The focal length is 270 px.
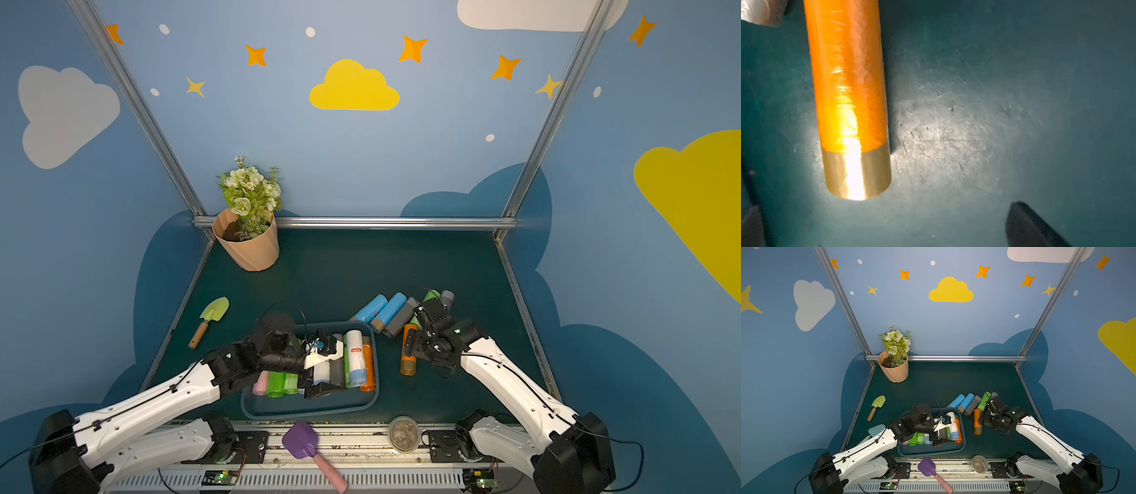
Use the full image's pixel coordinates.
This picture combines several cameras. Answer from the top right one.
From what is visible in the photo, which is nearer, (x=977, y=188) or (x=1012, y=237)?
(x=1012, y=237)

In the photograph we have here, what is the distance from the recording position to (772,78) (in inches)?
6.97

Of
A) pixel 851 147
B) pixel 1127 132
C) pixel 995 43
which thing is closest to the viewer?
pixel 851 147

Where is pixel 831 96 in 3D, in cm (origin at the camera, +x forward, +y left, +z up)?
(14.6, 6.2, 1.4)

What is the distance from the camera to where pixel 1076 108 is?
0.194 metres

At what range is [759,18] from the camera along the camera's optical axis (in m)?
0.135

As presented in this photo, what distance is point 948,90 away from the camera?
0.187 metres

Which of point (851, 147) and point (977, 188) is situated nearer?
point (851, 147)

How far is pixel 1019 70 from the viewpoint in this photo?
18.5 cm

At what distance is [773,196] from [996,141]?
0.180 m

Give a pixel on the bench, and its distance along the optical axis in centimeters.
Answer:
[1027, 55], 18.2 centimeters

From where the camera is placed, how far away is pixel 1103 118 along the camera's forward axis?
0.197 metres

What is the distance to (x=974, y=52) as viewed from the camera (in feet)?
0.589

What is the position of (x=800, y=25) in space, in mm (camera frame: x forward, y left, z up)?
(167, 97, 65)

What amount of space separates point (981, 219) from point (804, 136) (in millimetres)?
142

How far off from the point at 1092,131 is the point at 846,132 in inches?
6.05

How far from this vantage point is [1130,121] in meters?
0.198

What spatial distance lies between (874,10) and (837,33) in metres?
0.026

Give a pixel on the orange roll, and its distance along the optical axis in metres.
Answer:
(843, 46), 0.138 metres
